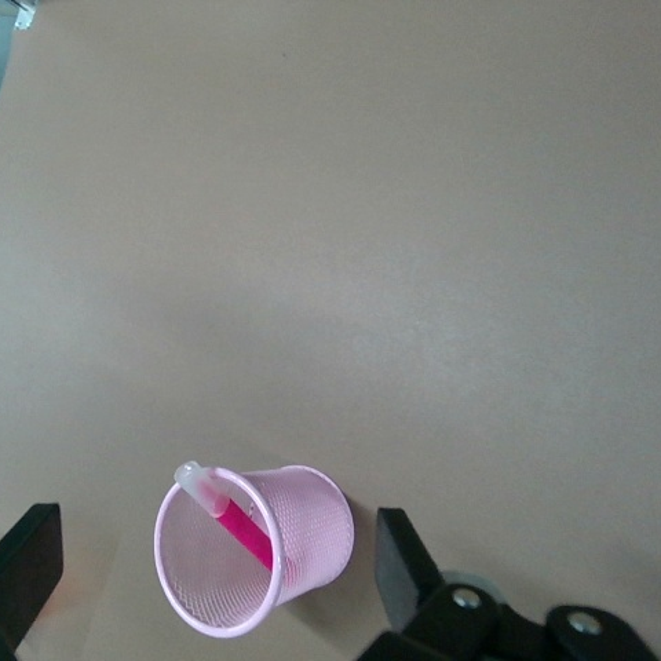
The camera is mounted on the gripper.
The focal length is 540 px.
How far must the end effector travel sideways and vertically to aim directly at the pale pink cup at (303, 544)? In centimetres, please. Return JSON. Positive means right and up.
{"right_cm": 4.0, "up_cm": -7.0}
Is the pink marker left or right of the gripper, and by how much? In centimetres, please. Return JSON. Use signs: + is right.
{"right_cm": 1.0}
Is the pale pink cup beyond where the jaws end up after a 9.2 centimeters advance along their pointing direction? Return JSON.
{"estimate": true}
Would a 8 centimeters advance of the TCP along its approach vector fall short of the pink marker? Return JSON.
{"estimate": true}
